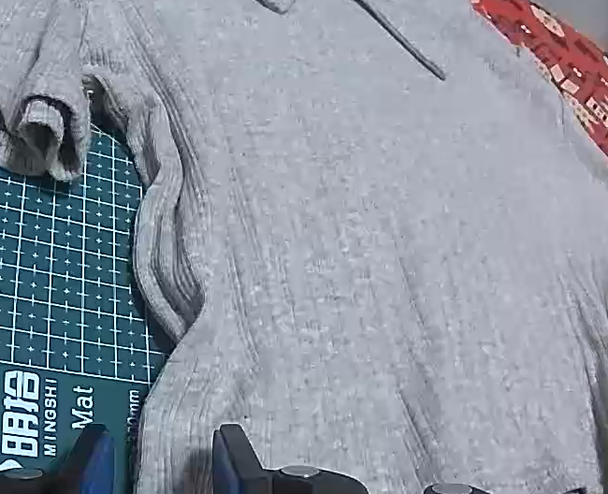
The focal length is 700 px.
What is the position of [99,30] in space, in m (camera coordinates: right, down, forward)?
(-0.071, -0.079, 0.236)

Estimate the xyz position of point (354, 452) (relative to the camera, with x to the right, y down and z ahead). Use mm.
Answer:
(17, 65, 217)

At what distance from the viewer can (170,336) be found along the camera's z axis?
20.1 cm

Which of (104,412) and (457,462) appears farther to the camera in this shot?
(457,462)

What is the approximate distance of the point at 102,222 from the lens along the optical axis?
0.693ft

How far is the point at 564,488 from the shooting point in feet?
0.89

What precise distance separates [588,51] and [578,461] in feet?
1.75

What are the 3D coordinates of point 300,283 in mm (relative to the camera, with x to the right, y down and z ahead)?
(-1, 13, 243)

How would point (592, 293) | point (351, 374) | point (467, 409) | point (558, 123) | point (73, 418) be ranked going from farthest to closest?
point (558, 123), point (592, 293), point (467, 409), point (351, 374), point (73, 418)

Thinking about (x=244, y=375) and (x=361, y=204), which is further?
(x=361, y=204)

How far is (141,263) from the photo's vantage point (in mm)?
207

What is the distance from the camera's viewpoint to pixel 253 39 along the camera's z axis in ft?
1.03

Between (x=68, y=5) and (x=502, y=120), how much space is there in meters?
0.28

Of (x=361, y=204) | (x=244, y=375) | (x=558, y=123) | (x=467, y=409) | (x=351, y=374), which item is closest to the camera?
(x=244, y=375)

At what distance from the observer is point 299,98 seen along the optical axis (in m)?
0.31

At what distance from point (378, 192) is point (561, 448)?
13.9 centimetres

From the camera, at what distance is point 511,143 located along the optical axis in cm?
41.2

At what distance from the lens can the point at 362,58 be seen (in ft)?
1.19

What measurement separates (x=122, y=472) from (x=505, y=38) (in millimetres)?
443

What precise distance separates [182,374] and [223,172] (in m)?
0.09

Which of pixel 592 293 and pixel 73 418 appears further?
pixel 592 293

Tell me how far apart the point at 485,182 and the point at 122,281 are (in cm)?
22.7

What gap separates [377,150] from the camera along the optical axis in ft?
1.05
